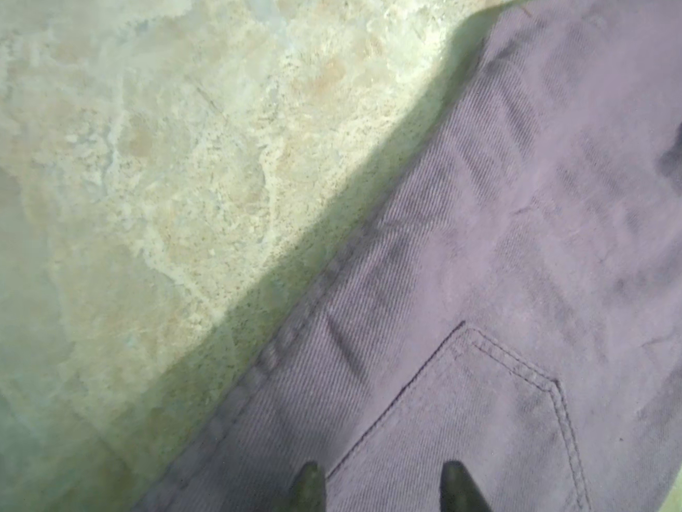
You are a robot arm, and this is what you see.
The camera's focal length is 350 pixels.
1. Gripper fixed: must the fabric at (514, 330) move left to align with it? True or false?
true
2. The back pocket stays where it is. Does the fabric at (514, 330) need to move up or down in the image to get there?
down
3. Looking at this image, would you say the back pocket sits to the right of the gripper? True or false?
true
